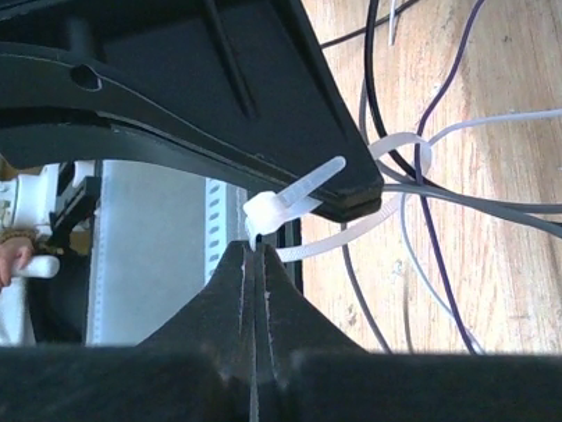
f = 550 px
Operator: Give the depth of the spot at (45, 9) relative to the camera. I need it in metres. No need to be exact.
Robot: about 0.15 metres
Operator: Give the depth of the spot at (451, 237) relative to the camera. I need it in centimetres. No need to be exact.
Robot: about 24 centimetres
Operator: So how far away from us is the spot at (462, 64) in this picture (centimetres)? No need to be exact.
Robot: about 24 centimetres
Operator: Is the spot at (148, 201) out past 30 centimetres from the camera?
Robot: yes
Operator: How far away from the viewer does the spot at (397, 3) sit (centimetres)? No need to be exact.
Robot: about 28 centimetres
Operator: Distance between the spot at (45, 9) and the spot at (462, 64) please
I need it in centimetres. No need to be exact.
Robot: about 17 centimetres
